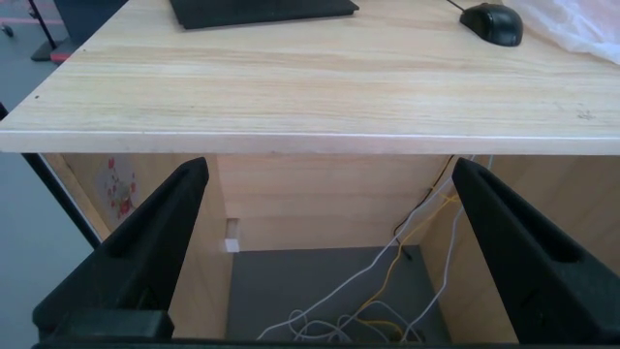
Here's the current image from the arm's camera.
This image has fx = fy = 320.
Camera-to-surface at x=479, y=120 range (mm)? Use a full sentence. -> In camera coordinates, the surface at x=479, y=120 has a depth of 259 mm.
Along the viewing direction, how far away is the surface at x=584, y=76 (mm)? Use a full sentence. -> From the lens, the surface at x=584, y=76 is about 338 mm away.
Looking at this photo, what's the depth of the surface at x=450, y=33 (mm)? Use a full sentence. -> The depth at the surface at x=450, y=33 is 392 mm.
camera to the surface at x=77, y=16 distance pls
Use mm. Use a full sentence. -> The distance between the lens and the surface at x=77, y=16 is 2092 mm.
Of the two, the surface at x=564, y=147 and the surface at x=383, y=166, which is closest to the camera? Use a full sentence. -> When the surface at x=564, y=147 and the surface at x=383, y=166 are compared by distance to the camera, the closer is the surface at x=564, y=147.
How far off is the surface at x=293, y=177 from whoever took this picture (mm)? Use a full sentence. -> The surface at x=293, y=177 sits 934 mm from the camera.
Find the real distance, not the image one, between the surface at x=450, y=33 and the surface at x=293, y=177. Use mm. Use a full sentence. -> The estimated distance from the surface at x=293, y=177 to the surface at x=450, y=33 is 610 mm.
